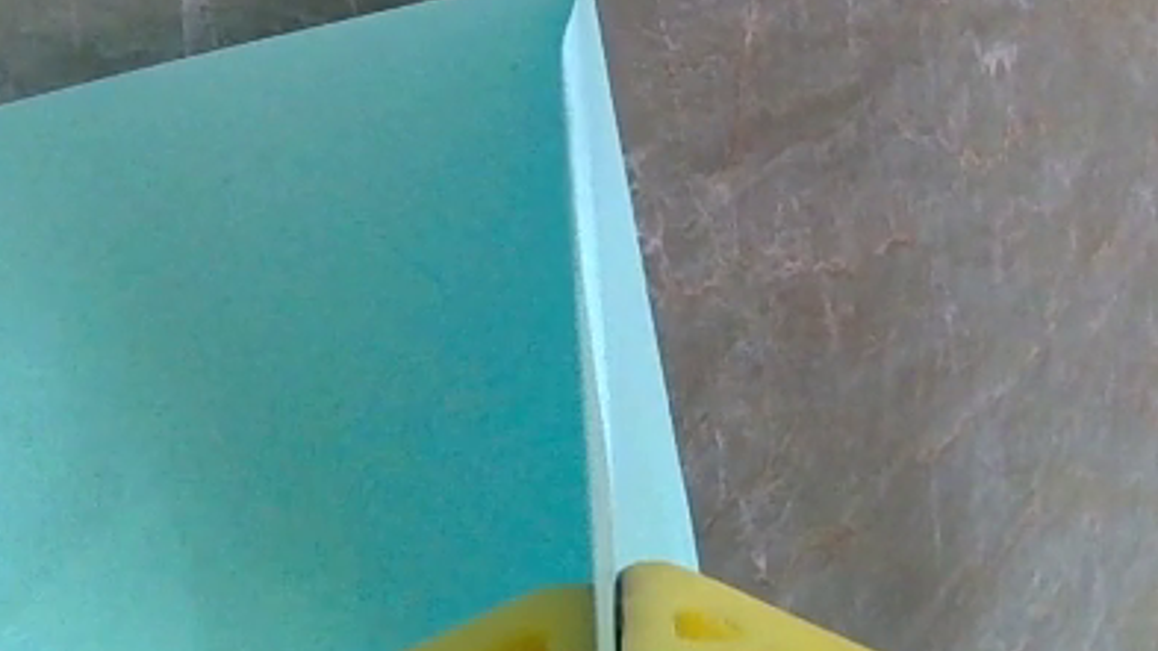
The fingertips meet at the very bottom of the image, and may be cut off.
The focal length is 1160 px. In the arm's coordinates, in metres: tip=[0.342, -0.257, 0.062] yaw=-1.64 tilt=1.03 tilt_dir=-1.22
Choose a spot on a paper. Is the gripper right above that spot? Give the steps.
Paper: pixel (131, 437)
Spot straight below the gripper: (290, 529)
Offset right in the image ≈ -0.015 m
Offset up in the image ≈ 0.013 m
Image right, in the arm's axes = (cos(yaw), sin(yaw)) = (cos(-1.64), sin(-1.64)) = (-0.069, -0.998)
Image up, in the arm's axes = (-sin(yaw), cos(yaw)) = (0.998, -0.069)
Move = offset right * image right + offset up * image up = -0.015 * (-0.069, -0.998) + 0.013 * (0.998, -0.069) = (0.014, 0.014) m
New position = tip + move = (0.342, -0.257) + (0.014, 0.014) = (0.356, -0.243) m
Length of the move = sqrt(0.014^2 + 0.014^2) = 0.01980 m
Lined up (within 0.02 m)? 0.01980 < 0.02, so yes
